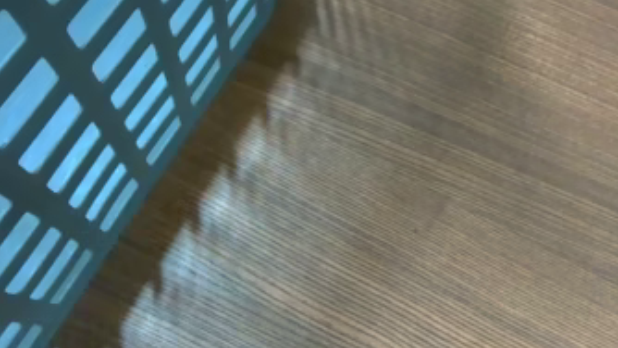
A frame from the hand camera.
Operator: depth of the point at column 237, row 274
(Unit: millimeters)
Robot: 331
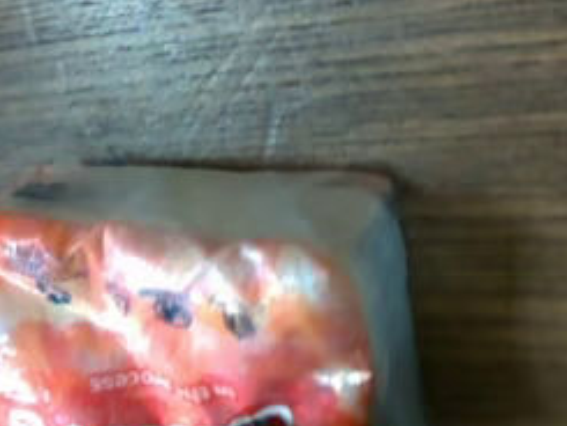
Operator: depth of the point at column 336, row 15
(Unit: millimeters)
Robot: 92
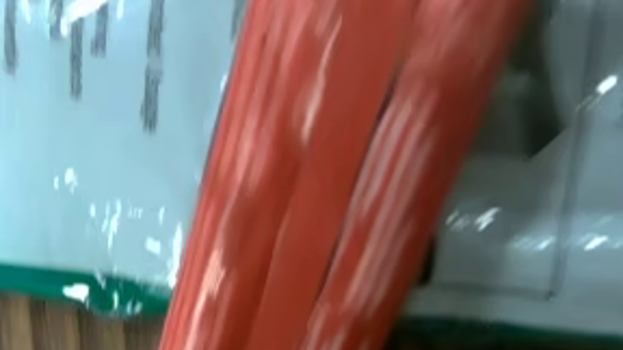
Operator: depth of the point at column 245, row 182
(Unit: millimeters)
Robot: 79
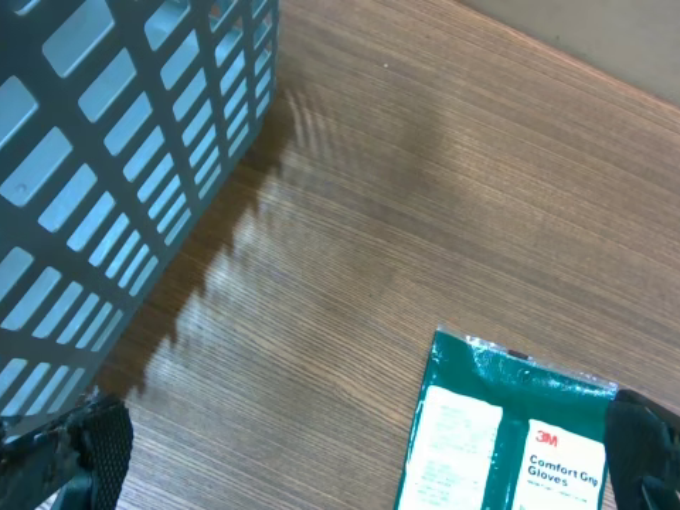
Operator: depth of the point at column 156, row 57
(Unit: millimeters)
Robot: 184
